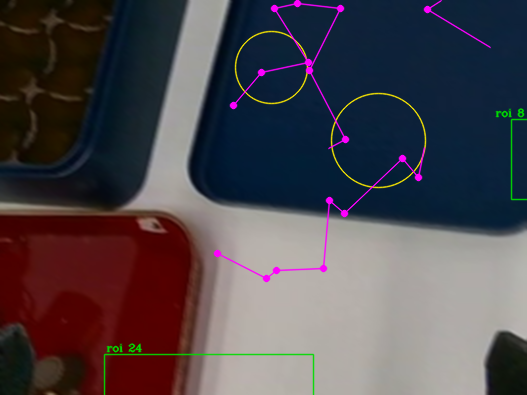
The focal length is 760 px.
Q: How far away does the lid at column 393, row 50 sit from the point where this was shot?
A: Somewhere near 15.5 inches.
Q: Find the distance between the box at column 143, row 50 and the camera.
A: Somewhere near 16.3 inches.
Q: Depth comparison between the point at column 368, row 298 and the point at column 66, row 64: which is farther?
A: I'd go with the point at column 66, row 64.
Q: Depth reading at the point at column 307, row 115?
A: The point at column 307, row 115 sits about 15.7 inches away.
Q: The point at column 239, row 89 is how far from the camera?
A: 16.6 inches from the camera.
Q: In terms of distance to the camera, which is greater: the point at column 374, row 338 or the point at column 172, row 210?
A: That would be the point at column 172, row 210.
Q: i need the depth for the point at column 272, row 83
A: Estimated at 16.3 inches.
